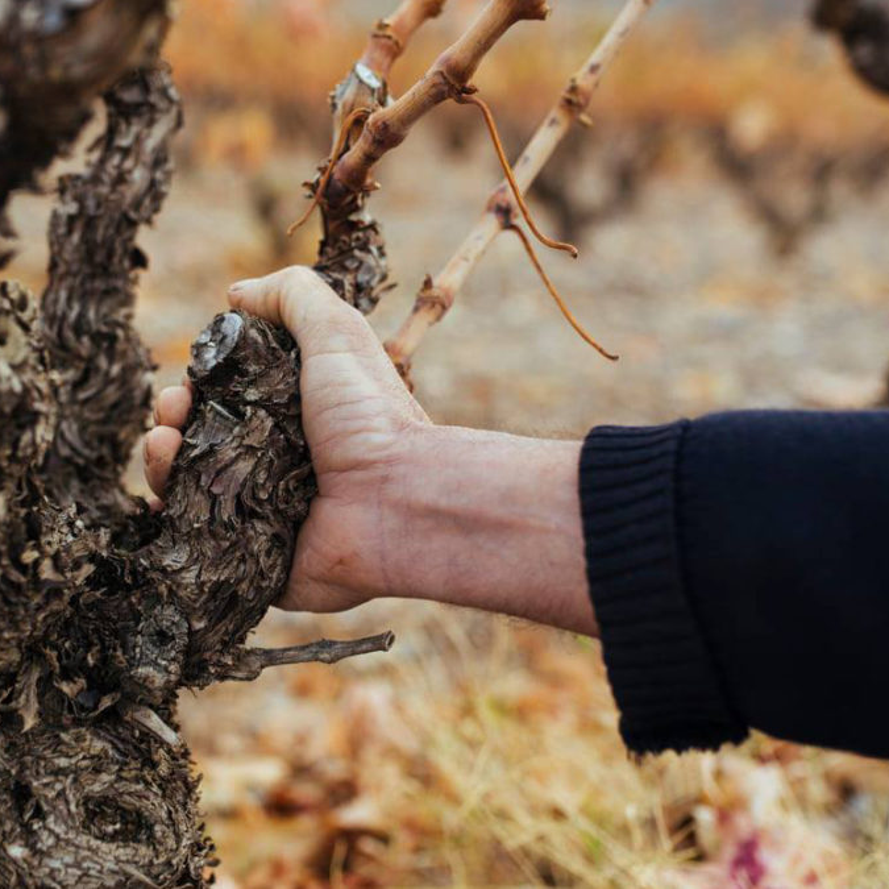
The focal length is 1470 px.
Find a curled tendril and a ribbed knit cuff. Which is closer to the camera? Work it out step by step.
Curled tendril: at (530, 220), depth ≈ 51.7 cm
Ribbed knit cuff: at (648, 594), depth ≈ 46.0 cm
Comparison: 46.0 < 51.7
Closer to the camera: ribbed knit cuff
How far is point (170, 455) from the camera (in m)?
0.54
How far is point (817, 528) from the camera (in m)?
0.44
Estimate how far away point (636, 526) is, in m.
0.47
